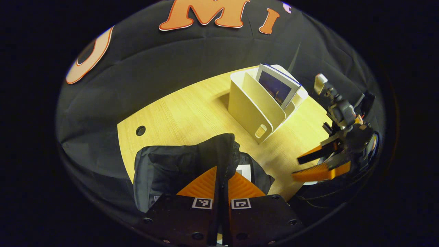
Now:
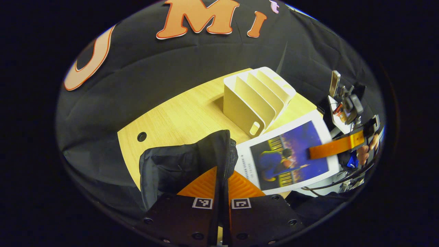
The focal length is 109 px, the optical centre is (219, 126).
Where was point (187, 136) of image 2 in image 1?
[187, 133]
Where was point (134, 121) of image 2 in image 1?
[134, 114]
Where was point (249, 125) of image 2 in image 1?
[255, 127]
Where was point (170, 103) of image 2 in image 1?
[173, 97]
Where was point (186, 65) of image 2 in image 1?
[192, 58]
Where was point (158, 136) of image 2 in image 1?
[157, 131]
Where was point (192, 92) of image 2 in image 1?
[196, 86]
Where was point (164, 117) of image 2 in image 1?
[166, 111]
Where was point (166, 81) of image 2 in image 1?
[170, 73]
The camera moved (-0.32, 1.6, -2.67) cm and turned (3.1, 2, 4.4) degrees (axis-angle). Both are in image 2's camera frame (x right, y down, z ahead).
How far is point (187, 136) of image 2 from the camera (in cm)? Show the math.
Match in image 1: (187, 133)
Lens distortion: small
Without the rotation = (187, 133) rotated by (-3.1, -2, -4.4) degrees = (184, 142)
Parallax in y = 142 - 136 = 6 px, too small to triangulate
Estimated depth ≈ 42.2 cm
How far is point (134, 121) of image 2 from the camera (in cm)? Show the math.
Match in image 1: (134, 114)
Lens distortion: too large to triangulate
Estimated depth ≈ 45.4 cm
